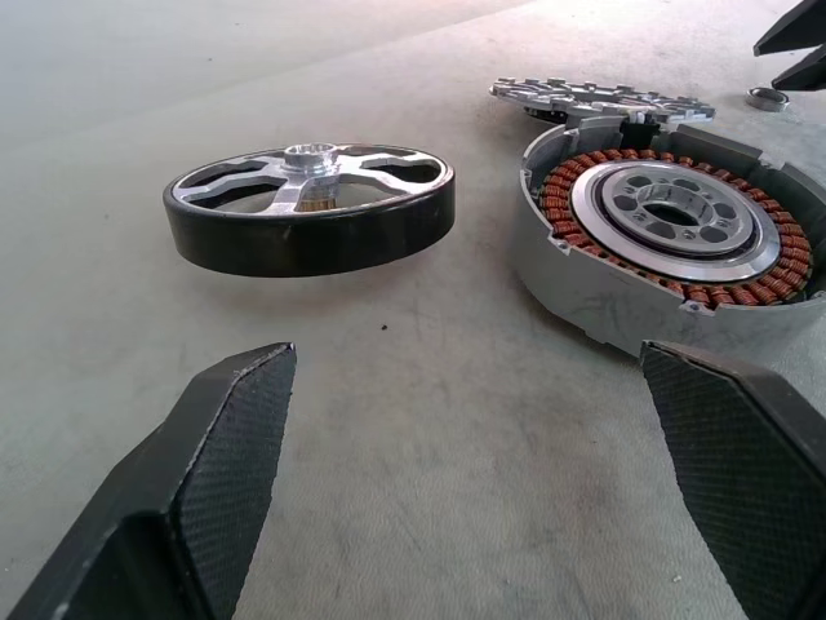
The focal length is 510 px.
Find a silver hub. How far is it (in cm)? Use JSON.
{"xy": [669, 218], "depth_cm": 16.2}
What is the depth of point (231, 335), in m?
0.14
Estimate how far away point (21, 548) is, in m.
0.10
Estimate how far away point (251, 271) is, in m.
0.13
